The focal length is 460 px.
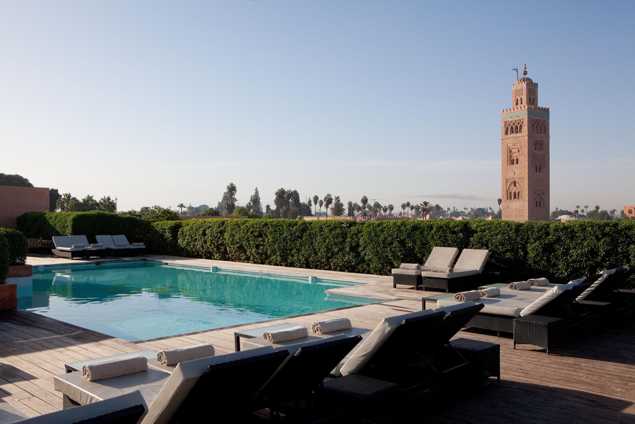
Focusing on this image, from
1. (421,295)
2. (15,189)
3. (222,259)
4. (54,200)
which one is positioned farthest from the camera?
(54,200)

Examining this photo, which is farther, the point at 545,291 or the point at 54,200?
the point at 54,200

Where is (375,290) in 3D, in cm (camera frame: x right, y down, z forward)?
(124, 168, 991)

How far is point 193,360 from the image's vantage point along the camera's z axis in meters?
2.38

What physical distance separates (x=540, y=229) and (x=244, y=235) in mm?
9726

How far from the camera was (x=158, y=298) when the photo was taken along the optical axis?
10695 mm

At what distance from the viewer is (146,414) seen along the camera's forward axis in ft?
7.54

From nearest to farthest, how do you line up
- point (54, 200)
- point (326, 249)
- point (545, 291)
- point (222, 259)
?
point (545, 291) → point (326, 249) → point (222, 259) → point (54, 200)

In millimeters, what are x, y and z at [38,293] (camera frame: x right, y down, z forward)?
(-6855, 2005, 11430)

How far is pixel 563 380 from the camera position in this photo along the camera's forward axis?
432 cm

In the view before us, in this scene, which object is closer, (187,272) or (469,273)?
(469,273)

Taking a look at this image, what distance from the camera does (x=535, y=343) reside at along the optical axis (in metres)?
5.13

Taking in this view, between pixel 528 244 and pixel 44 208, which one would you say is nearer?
pixel 528 244

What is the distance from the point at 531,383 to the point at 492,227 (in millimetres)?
6800

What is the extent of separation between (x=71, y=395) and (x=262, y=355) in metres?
1.52

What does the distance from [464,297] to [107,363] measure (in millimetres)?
4385

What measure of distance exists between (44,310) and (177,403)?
29.0 feet

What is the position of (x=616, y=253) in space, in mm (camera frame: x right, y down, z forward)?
(5809, 800, 9016)

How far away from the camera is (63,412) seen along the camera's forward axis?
5.32 feet

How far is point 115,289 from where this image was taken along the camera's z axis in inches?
475

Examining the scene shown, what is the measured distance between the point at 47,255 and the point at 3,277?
12.9 m

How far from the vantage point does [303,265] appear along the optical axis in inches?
570

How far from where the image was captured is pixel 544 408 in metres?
3.64
